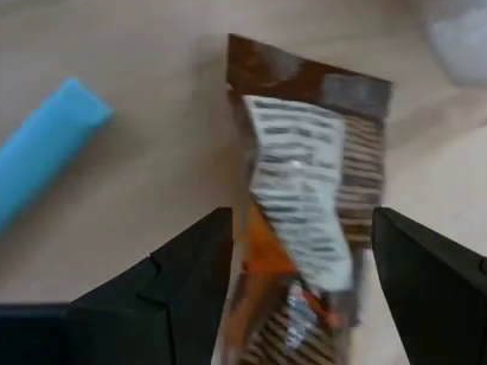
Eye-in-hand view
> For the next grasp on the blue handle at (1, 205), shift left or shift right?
left
